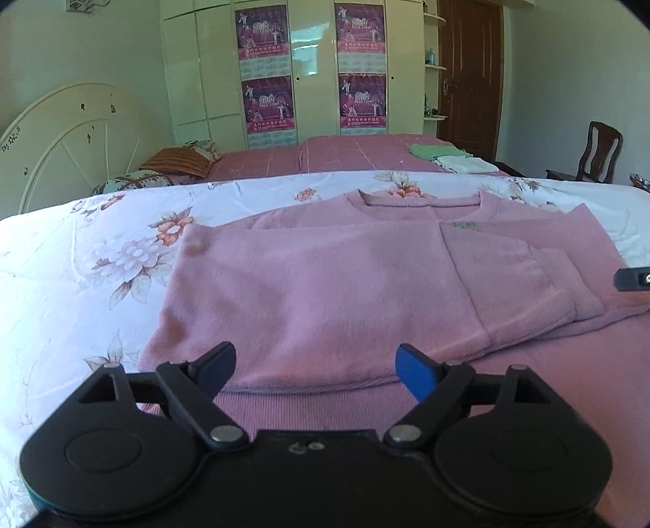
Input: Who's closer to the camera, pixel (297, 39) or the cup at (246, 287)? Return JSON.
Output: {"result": null}
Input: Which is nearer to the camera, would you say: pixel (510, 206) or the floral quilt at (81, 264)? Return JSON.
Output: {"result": "floral quilt at (81, 264)"}
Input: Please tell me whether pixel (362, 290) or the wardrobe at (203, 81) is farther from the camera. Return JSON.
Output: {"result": "wardrobe at (203, 81)"}
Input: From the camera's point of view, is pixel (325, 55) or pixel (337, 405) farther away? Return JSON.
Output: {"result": "pixel (325, 55)"}
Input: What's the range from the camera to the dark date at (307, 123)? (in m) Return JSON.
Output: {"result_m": null}
